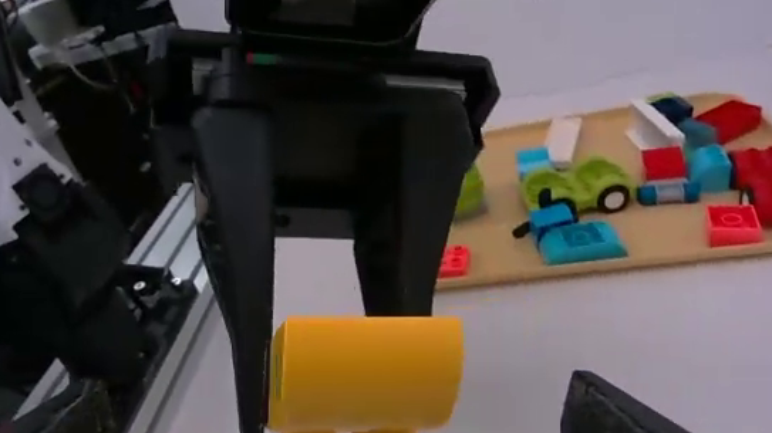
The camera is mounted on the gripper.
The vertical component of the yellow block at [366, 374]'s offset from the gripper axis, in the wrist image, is eight millimetres up.
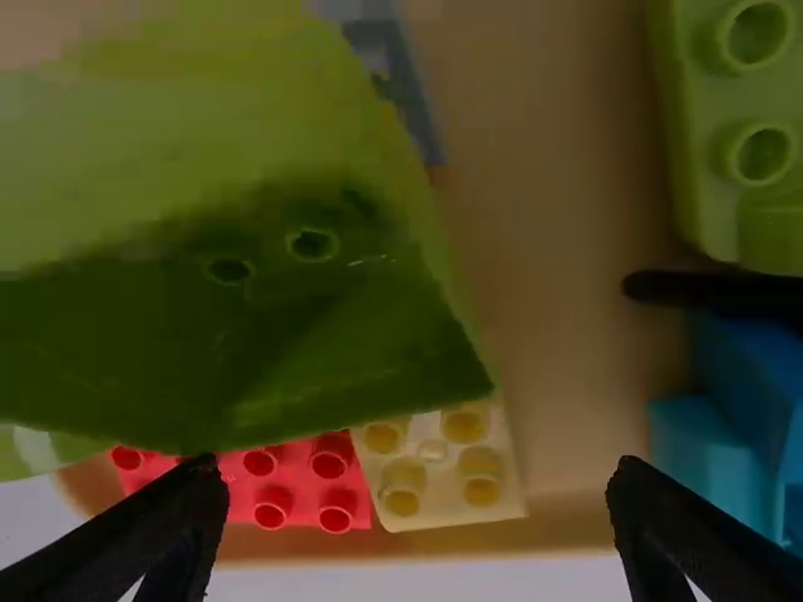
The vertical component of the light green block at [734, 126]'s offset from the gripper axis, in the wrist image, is sixty-five millimetres up.
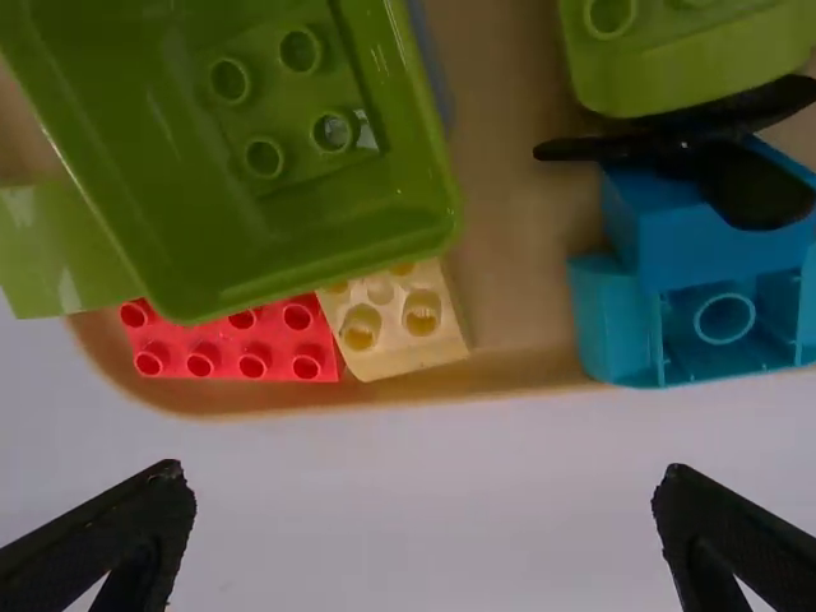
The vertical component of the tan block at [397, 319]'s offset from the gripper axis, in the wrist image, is fourteen millimetres up.
